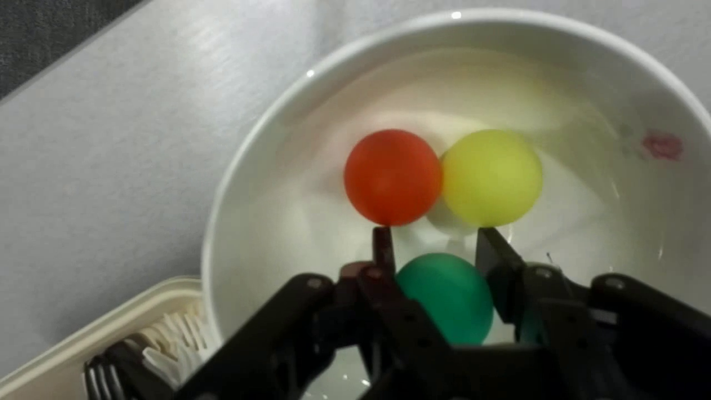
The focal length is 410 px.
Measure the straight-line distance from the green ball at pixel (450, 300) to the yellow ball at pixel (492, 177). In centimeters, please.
around 5.3 cm

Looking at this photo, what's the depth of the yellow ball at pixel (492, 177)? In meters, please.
around 0.165 m

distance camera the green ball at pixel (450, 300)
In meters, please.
around 0.150 m

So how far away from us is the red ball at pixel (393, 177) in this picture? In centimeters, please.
around 16.3 cm

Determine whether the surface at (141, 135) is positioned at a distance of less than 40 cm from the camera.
yes

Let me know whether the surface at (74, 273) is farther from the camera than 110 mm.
yes

